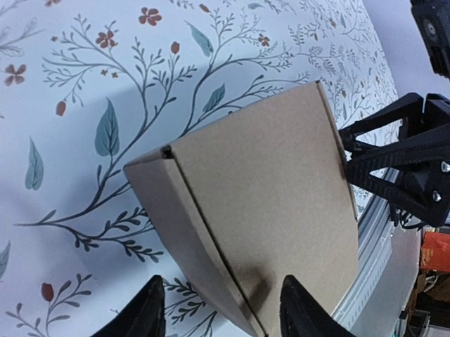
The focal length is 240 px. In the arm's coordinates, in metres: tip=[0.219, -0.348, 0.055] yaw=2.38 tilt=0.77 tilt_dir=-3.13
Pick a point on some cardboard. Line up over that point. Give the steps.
Cardboard: pixel (246, 199)
Where the gripper would land: (223, 288)
Offset right in the image ≈ 0.007 m
Offset up in the image ≈ 0.039 m
Image right, in the arm's axes = (cos(yaw), sin(yaw)) = (cos(2.38), sin(2.38)) = (-0.724, 0.690)
Image up, in the arm's axes = (-sin(yaw), cos(yaw)) = (-0.690, -0.724)
Move = offset right · image right + offset up · image up = 0.007 · (-0.724, 0.690) + 0.039 · (-0.690, -0.724) = (-0.032, -0.023) m
New position = tip + move = (0.219, -0.348) + (-0.032, -0.023) = (0.187, -0.371) m
Distance to move = √((-0.032)² + (-0.023)²) = 0.039 m
Lined up to begin with (within 0.02 m)? 0.039 ≥ 0.02, so no
